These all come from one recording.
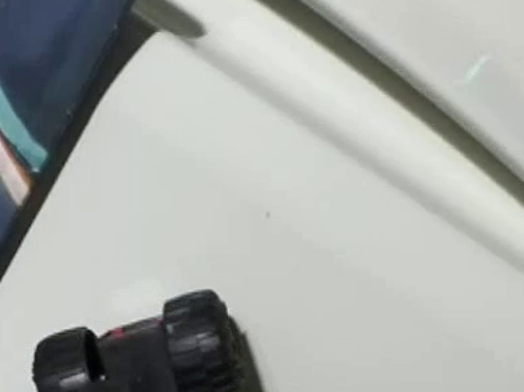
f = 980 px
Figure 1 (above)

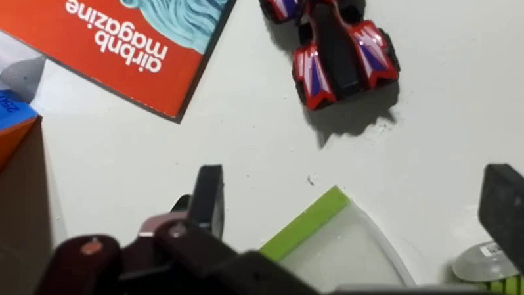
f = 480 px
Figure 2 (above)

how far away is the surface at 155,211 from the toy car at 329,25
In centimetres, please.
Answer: 18.3
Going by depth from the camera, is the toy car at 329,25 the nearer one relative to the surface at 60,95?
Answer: yes
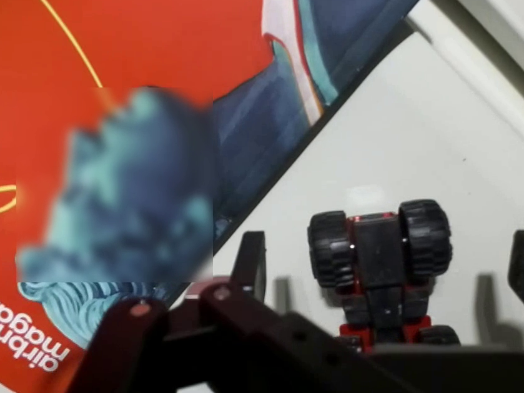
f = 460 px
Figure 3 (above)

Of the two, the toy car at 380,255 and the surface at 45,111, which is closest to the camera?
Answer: toy car at 380,255
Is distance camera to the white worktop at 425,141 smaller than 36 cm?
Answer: yes
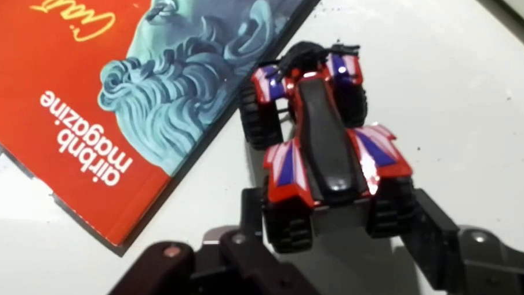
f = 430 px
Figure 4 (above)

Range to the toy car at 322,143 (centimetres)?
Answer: 13.1
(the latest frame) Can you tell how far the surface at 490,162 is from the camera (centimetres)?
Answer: 18.8
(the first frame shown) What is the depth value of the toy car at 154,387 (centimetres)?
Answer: 25.6
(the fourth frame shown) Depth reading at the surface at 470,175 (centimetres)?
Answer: 18.9
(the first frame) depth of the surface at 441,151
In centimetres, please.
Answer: 32.0
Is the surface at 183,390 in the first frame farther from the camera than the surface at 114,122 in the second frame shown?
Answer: no
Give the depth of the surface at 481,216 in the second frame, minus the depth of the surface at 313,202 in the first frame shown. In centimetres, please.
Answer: -12.2
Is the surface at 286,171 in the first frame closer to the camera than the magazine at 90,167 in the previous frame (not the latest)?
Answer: no
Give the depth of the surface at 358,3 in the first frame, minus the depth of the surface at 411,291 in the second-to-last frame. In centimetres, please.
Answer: 10.8
